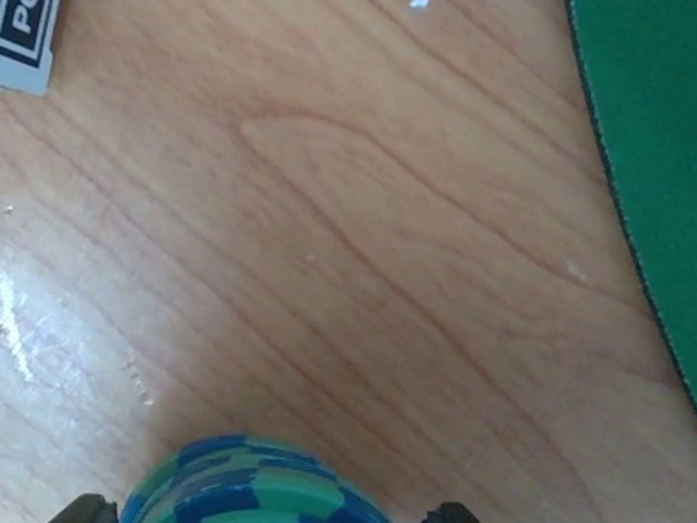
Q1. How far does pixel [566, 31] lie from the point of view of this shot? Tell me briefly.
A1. 10.2 cm, roughly.

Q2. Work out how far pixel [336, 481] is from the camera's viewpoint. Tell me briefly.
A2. The camera is 9.3 cm from pixel [336, 481].

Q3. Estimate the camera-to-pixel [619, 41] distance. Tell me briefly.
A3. About 10.1 cm from the camera.

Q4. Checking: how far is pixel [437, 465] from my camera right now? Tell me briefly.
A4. Approximately 10.9 cm.

